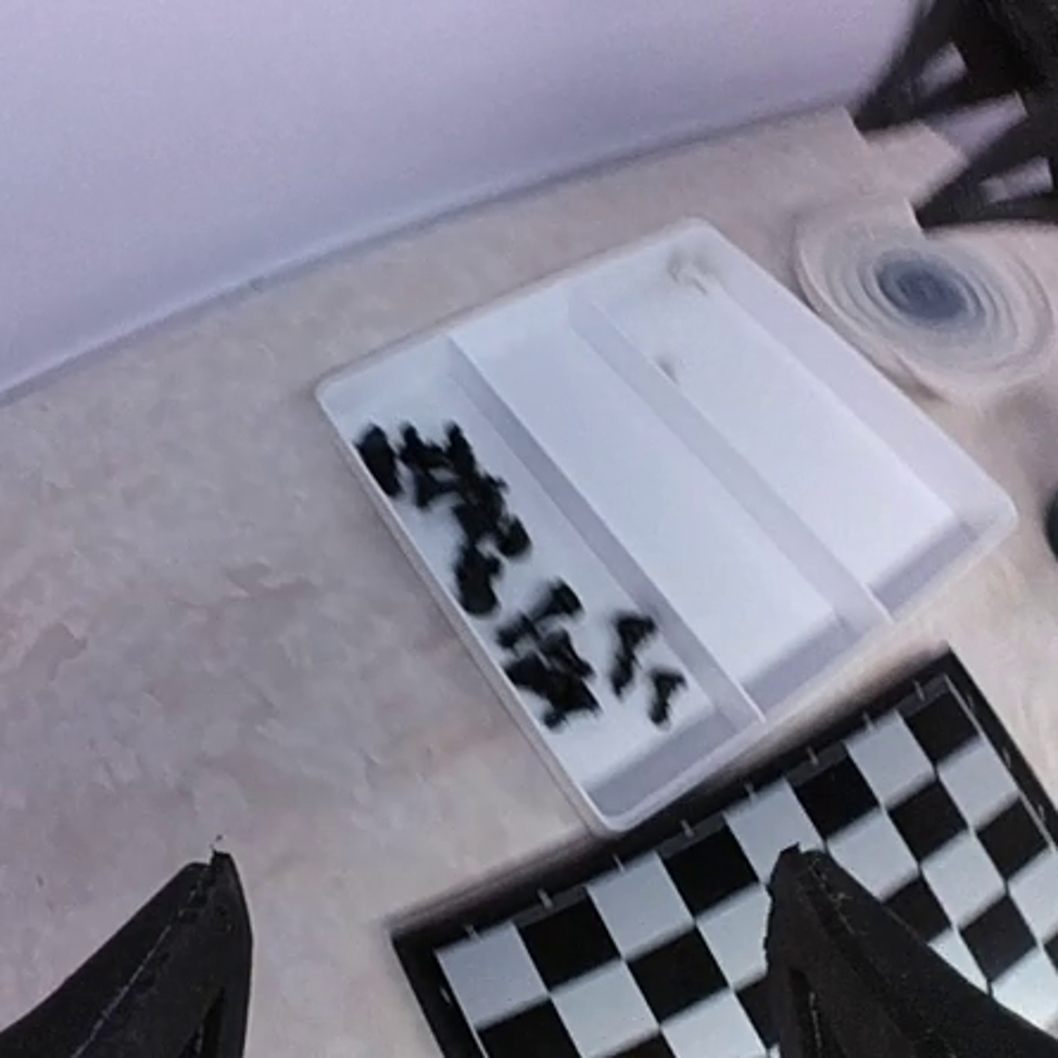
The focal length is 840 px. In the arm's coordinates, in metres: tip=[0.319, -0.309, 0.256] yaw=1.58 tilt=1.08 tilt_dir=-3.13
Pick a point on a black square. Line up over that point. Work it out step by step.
Black square: pixel (674, 973)
Going straight down, the gripper lands at: (520, 979)
Offset right in the picture: about 0.059 m
Offset up in the picture: about -0.002 m
Picture right, in the arm's axes = (cos(yaw), sin(yaw)) = (cos(1.58), sin(1.58)) = (-0.009, 1.000)
Picture up, in the arm's axes = (-sin(yaw), cos(yaw)) = (-1.000, -0.009)
Move = offset right * picture right + offset up * picture up = 0.059 * (-0.009, 1.000) + (-0.002) * (-1.000, -0.009) = (0.001, 0.059) m
New position = tip + move = (0.319, -0.309) + (0.001, 0.059) = (0.320, -0.250) m
Distance to move = sqrt(0.001^2 + 0.059^2) = 0.059 m
Lined up before moving (within 0.02 m)? 0.059 >= 0.02, so no
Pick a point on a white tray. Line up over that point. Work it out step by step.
White tray: pixel (712, 464)
Going straight down, the gripper lands at: (520, 979)
Offset right in the picture: about 0.108 m
Offset up in the picture: about 0.246 m
Picture right, in the arm's axes = (cos(yaw), sin(yaw)) = (cos(1.58), sin(1.58)) = (-0.009, 1.000)
Picture up, in the arm's axes = (-sin(yaw), cos(yaw)) = (-1.000, -0.009)
Move = offset right * picture right + offset up * picture up = 0.108 * (-0.009, 1.000) + 0.246 * (-1.000, -0.009) = (-0.247, 0.106) m
New position = tip + move = (0.319, -0.309) + (-0.247, 0.106) = (0.072, -0.203) m
Distance to move = sqrt((-0.247)^2 + 0.106^2) = 0.269 m
Lined up before moving (within 0.02 m)? 0.269 >= 0.02, so no
